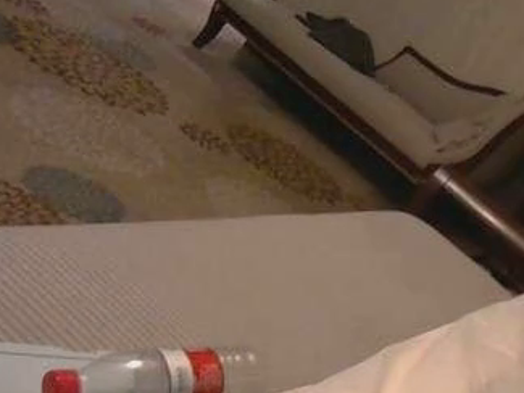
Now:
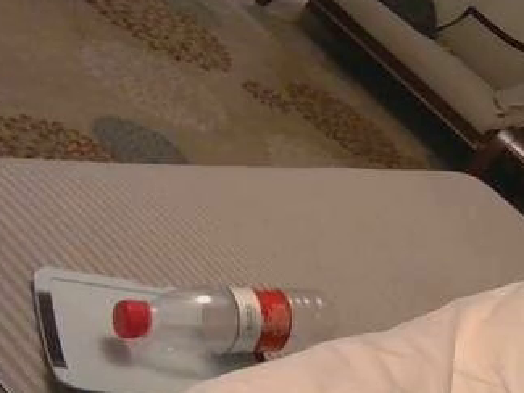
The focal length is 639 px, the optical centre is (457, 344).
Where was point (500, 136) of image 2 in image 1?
[436, 174]
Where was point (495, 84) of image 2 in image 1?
[433, 120]
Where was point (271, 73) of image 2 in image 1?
[209, 115]
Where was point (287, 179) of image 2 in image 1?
[222, 231]
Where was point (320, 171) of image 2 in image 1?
[255, 221]
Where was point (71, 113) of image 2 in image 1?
[0, 164]
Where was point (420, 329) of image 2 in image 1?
[346, 384]
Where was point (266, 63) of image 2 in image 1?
[204, 105]
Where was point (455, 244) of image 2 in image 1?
[392, 285]
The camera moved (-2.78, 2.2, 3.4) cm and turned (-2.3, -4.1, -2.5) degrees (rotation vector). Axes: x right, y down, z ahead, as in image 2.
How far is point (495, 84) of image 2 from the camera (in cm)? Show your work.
Same point in image 1: (433, 120)
Lens distortion: small
With the camera's turn undone = (433, 120) rotated by (2.3, 4.1, 2.5) degrees = (489, 91)
Shift in y = 91 - 84 = 7 px, too small to triangulate
Estimated depth ≈ 348.3 cm
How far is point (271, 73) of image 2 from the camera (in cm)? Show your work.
Same point in image 1: (209, 115)
Lens distortion: small
With the camera's turn undone = (209, 115) rotated by (2.3, 4.1, 2.5) degrees = (267, 82)
Shift in y = 82 - 73 = 9 px, too small to triangulate
Estimated depth ≈ 262.7 cm
